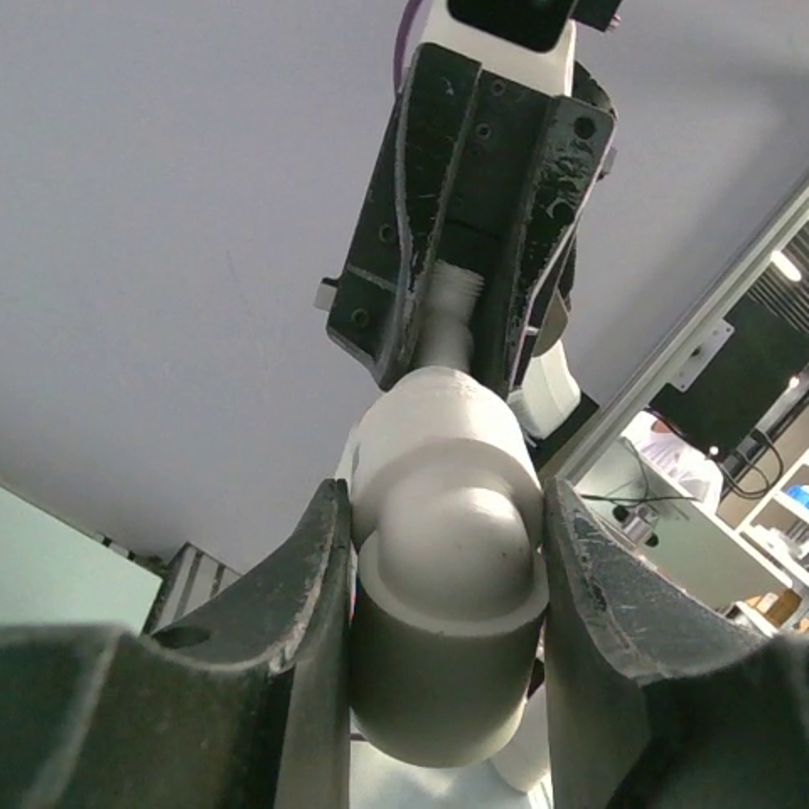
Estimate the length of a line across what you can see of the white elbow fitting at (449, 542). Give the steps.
Actual span ≈ 7.6 cm
Opposite edges: (449, 369), (449, 766)
Span in the image = 766 - 369 = 397 px
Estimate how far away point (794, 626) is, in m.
4.26
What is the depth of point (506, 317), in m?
0.20
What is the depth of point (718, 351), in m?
1.00
